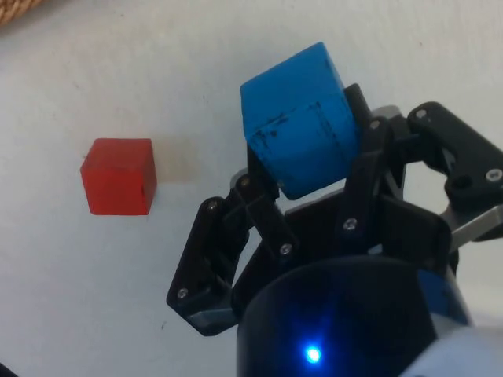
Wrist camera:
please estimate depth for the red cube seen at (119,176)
About 0.385 m.
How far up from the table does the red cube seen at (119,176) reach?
Its top is 0.050 m up.
